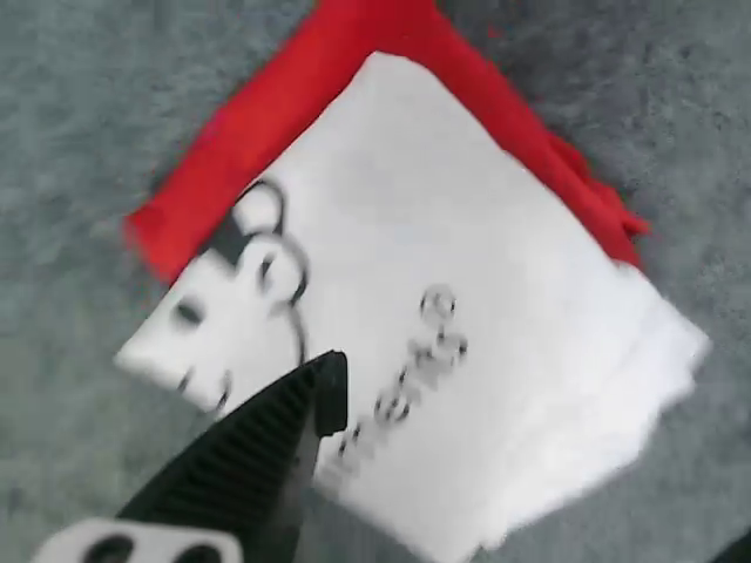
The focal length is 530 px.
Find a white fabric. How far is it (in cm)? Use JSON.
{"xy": [407, 208], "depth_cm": 17.6}
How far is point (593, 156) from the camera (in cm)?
21.9
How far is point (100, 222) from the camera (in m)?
0.224
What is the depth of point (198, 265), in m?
0.177
